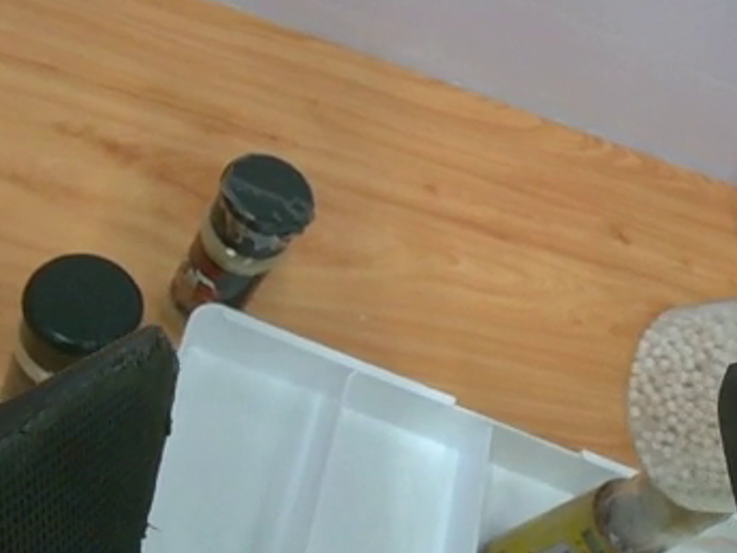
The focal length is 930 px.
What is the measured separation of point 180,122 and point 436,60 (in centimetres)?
18.8

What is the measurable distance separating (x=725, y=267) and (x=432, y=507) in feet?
1.091

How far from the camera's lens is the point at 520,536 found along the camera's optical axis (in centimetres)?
42.7

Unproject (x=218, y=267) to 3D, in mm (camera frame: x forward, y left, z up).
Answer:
(412, 64, 4)

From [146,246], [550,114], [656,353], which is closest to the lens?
[656,353]

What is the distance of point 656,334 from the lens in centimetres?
27.5

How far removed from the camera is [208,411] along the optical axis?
44.6 centimetres

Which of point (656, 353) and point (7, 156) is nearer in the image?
point (656, 353)

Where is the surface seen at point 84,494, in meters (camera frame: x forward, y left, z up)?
(0.116, 0.034, -0.026)

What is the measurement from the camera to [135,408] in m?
0.132

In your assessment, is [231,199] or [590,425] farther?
[590,425]

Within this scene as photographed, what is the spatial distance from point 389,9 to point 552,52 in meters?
0.115

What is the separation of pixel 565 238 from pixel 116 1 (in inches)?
12.43

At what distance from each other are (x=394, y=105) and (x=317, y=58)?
0.190ft

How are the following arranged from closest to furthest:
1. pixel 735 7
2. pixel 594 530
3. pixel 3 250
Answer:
pixel 594 530
pixel 3 250
pixel 735 7

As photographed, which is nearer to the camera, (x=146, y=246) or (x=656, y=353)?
(x=656, y=353)

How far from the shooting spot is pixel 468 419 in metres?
0.465

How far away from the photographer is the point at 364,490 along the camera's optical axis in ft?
1.498

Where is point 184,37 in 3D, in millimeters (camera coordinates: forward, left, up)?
(560, 108, 143)

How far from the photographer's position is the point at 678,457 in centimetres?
26.0

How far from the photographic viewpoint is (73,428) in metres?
0.113

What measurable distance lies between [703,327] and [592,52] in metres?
0.392

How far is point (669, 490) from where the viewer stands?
27.1 cm
